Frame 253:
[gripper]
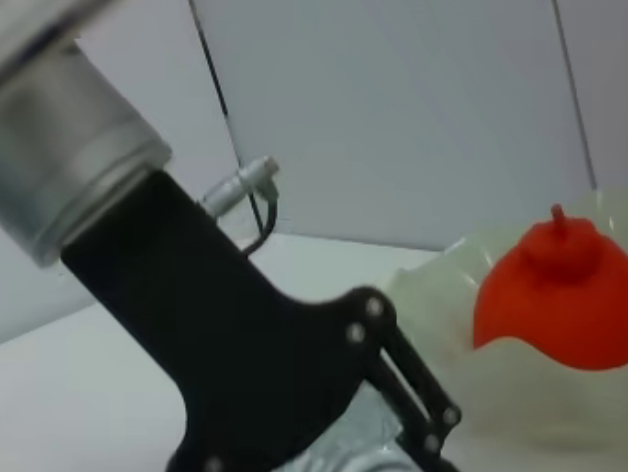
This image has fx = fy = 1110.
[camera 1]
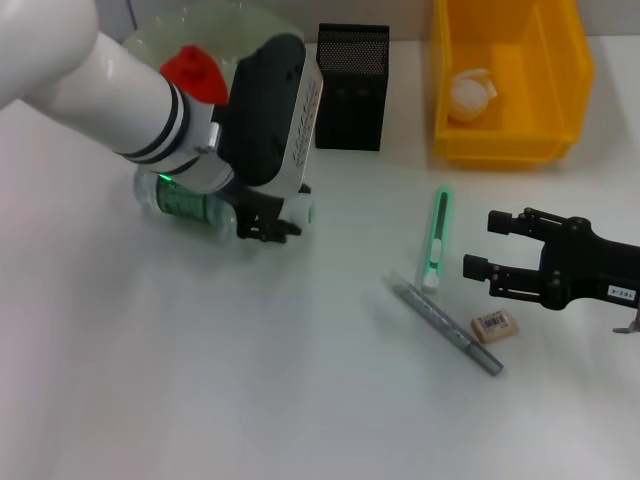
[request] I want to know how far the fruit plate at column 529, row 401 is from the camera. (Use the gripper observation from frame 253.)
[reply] 46.1 cm
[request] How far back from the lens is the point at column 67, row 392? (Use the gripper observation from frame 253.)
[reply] 71.3 cm
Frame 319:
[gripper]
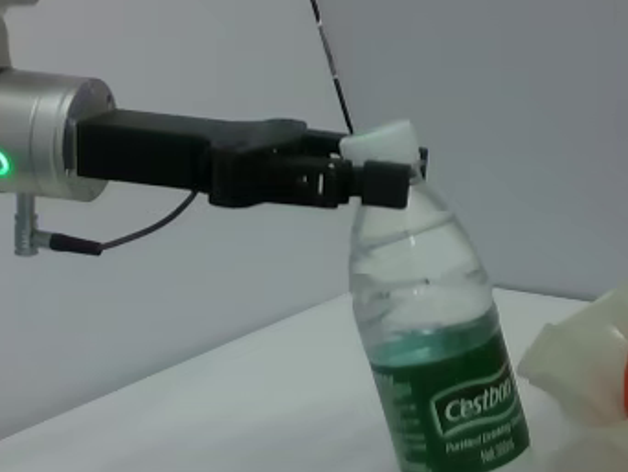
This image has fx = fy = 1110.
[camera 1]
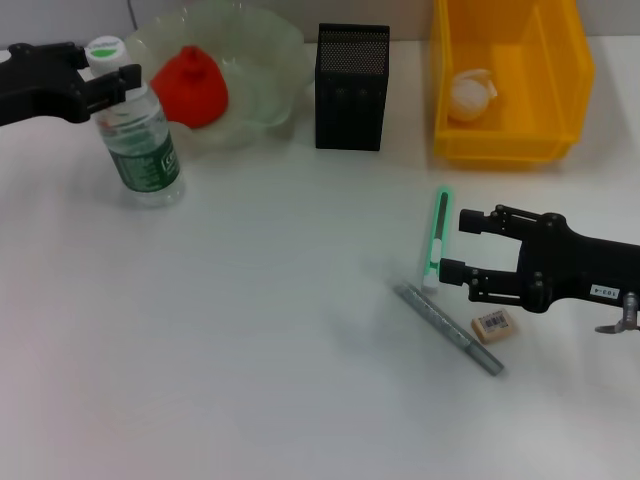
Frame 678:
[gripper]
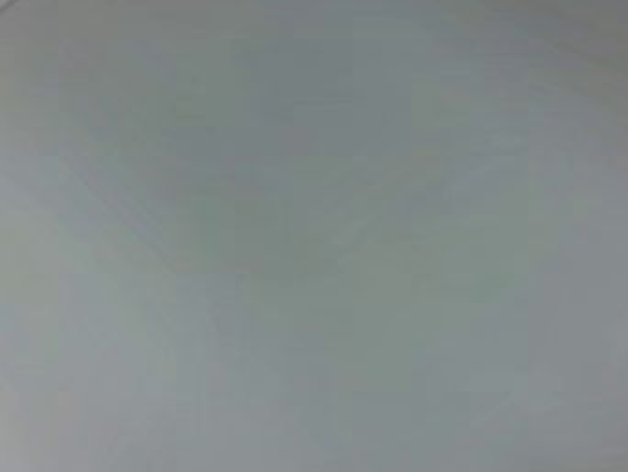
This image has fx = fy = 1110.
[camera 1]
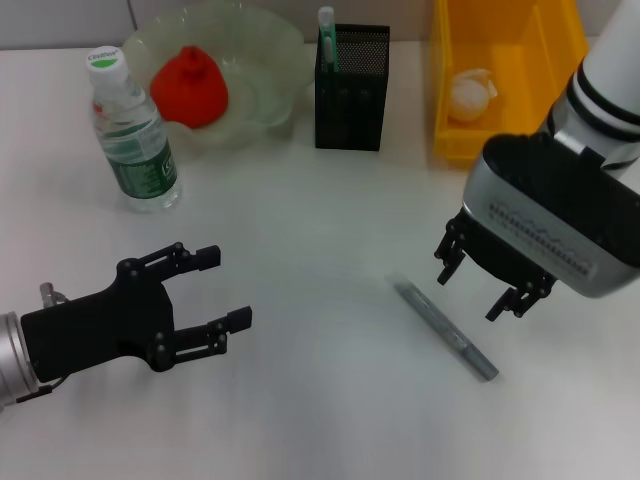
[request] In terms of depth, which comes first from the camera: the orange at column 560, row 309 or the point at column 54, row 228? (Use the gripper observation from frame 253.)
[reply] the point at column 54, row 228
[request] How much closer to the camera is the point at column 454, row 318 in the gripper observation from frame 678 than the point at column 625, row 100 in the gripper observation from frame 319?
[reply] 42.1 cm
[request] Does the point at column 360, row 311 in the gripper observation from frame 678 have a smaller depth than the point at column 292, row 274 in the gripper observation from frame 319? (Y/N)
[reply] Y
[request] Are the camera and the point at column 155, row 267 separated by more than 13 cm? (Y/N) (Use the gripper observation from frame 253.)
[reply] Y
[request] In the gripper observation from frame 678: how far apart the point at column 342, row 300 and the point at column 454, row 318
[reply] 2.5 cm
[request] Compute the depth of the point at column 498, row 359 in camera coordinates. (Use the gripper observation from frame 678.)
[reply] 24.3 cm
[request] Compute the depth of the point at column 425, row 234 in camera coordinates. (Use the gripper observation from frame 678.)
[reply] 24.6 cm
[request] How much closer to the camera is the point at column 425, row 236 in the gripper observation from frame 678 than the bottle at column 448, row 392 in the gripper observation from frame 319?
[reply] 20.6 cm
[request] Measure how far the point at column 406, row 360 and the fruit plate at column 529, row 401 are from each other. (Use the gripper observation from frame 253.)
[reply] 13.0 cm
